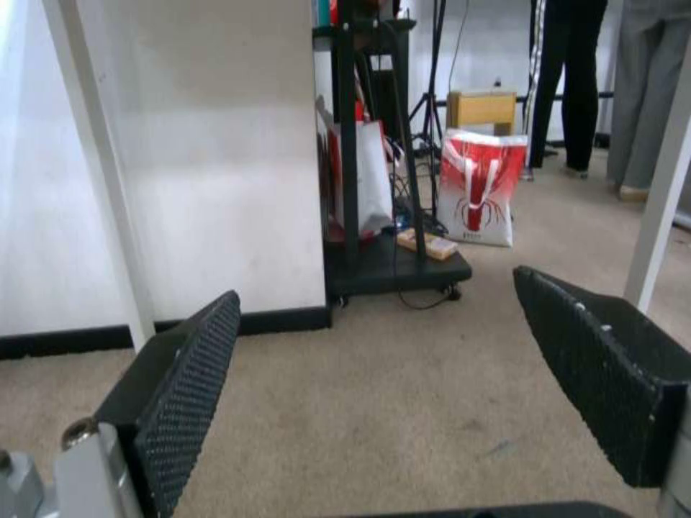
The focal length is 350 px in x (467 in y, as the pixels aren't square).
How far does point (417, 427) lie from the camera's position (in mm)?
666

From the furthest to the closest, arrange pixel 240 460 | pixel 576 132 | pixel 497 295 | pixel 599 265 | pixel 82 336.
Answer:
pixel 576 132
pixel 599 265
pixel 497 295
pixel 82 336
pixel 240 460

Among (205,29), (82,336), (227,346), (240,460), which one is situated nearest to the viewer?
(227,346)

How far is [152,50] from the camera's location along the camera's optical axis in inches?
28.45

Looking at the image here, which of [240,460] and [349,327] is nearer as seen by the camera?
[240,460]

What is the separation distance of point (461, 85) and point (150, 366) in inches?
121.78

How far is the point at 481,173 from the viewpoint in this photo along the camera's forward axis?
128.9cm

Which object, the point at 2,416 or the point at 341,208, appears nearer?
the point at 2,416

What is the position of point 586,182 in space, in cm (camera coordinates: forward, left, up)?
(212.0, -144.2, 38.6)

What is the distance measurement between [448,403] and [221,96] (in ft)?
2.253

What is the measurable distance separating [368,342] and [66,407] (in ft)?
2.236

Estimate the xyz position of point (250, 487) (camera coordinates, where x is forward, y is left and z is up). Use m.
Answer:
(0.578, 0.162, -0.273)

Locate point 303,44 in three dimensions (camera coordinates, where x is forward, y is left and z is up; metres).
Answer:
(0.750, 0.097, 0.359)

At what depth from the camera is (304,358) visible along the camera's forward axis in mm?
852

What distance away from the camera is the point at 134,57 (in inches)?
28.46

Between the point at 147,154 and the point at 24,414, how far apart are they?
0.486 meters

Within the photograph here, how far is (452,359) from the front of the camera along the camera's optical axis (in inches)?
32.57

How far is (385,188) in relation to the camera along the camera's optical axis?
1.111 meters

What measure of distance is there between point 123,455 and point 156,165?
2.773 feet

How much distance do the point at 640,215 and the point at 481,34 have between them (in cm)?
163.8

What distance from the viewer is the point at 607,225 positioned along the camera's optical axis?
1517 mm

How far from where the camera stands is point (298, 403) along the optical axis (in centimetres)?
72.9

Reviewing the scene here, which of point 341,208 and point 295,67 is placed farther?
point 341,208
